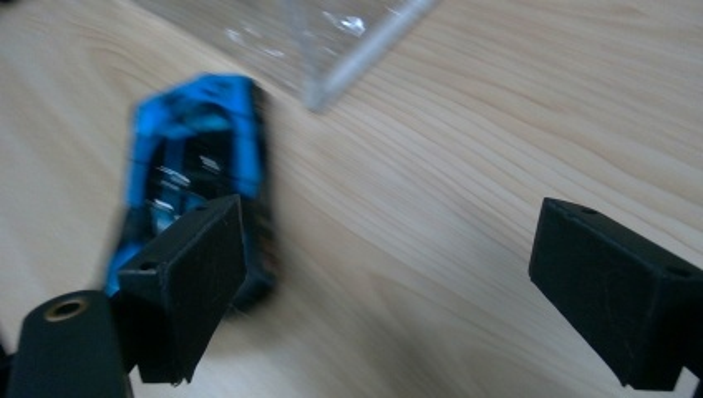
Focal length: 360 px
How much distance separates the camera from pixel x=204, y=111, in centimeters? 18.2 centimeters
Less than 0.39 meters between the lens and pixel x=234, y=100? yes
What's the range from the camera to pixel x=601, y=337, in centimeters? 7.3 centimeters
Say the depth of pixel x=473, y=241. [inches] 6.2 inches
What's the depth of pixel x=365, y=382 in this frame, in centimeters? 13.4 centimeters
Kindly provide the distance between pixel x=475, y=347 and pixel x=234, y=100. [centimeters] 16.0 centimeters
